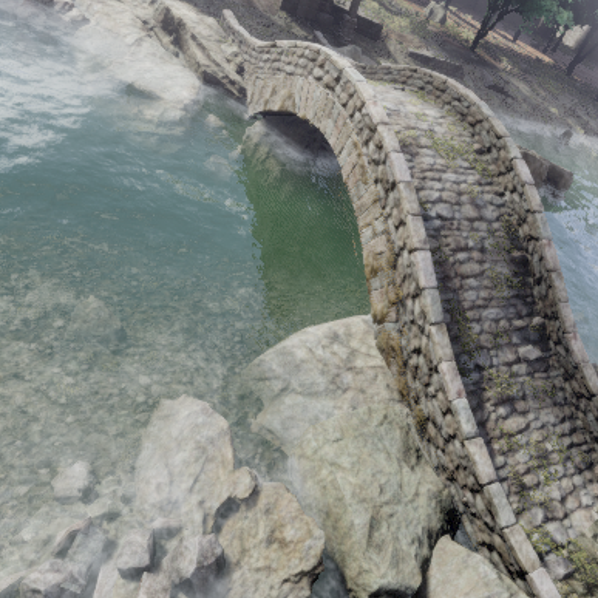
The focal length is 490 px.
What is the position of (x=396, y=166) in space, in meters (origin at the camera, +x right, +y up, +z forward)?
(1.97, 2.63, 9.75)

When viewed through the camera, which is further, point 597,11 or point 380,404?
point 597,11

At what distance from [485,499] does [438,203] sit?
6.18 m

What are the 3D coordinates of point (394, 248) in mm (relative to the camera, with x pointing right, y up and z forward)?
(1966, 1022, 9879)

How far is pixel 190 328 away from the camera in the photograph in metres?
11.1

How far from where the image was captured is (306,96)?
42.8ft

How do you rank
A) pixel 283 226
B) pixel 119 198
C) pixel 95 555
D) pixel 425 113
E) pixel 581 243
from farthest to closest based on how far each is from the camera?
pixel 581 243, pixel 283 226, pixel 119 198, pixel 425 113, pixel 95 555

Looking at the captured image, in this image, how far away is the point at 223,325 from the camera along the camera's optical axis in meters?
11.4

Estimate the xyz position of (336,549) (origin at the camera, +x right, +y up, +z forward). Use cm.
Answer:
(59, -383, 746)

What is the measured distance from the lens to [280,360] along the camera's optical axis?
10242 millimetres

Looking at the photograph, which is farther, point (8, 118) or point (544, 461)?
point (8, 118)

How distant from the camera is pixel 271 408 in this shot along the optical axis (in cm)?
974

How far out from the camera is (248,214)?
15.0m

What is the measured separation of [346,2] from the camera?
82.9ft

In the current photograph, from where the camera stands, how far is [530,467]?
925 cm

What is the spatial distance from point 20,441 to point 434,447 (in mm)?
7040

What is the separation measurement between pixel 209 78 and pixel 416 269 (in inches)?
444

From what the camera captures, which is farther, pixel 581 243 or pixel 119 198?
pixel 581 243

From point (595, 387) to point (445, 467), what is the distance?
3980 millimetres

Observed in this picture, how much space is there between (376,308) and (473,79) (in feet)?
77.7

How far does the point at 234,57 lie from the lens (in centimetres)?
1722

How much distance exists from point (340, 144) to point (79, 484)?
8661 millimetres

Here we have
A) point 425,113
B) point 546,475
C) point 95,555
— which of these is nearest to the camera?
point 95,555
